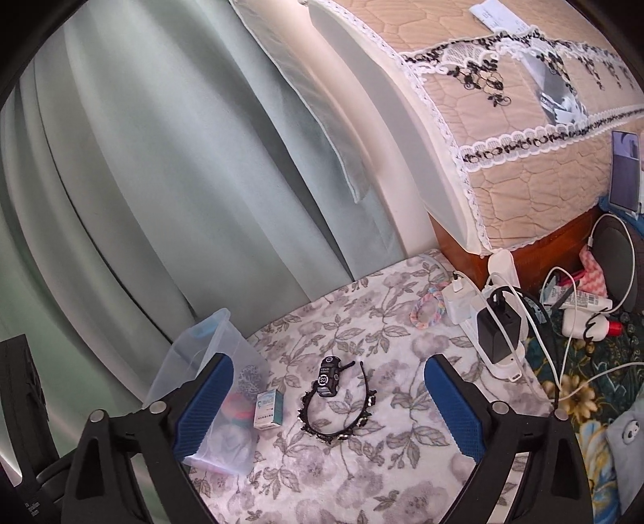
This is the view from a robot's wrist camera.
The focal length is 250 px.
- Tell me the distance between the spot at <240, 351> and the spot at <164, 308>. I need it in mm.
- around 255 millimetres
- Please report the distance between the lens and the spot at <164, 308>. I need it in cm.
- around 51.6 centimetres
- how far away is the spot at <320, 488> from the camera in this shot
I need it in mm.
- around 250 millimetres
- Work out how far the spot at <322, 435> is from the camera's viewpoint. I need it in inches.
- around 12.5 inches
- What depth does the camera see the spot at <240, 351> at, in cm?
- around 44.7 centimetres
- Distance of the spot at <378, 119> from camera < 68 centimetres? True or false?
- true
